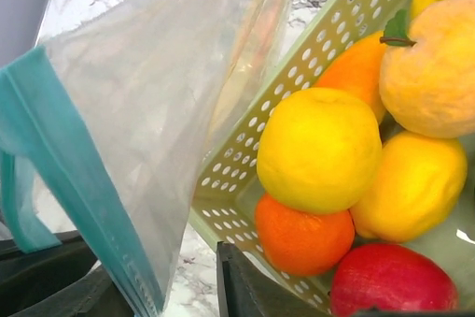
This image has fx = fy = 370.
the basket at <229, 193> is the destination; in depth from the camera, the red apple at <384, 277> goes farther
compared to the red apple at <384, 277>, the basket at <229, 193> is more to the left in this shot.
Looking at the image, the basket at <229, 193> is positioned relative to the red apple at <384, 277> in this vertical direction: up.
